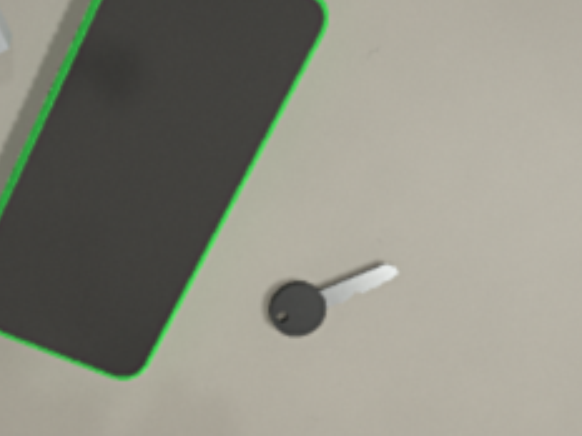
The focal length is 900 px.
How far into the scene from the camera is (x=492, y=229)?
0.33 m

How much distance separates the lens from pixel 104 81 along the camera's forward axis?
0.27 metres

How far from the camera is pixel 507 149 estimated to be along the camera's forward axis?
12.54 inches

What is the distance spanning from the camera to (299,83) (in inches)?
11.50

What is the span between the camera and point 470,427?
349mm

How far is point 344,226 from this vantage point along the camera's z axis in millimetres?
311

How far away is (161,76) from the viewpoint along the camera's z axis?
27.1 centimetres

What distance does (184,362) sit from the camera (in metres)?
0.31

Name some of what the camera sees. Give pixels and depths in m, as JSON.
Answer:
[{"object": "phone", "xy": [141, 146], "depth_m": 0.275}, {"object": "key", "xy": [314, 301], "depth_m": 0.312}]
